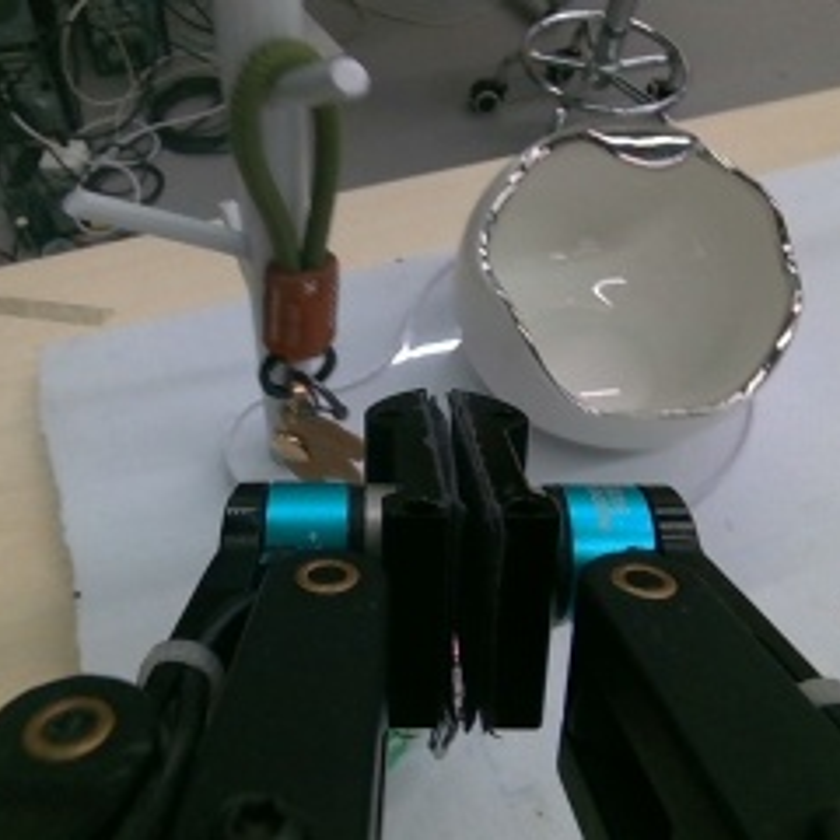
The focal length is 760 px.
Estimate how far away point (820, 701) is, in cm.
6.1
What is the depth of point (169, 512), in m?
0.327
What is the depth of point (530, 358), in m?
0.279
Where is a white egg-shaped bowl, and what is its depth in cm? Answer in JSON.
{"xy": [628, 278], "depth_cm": 35.5}
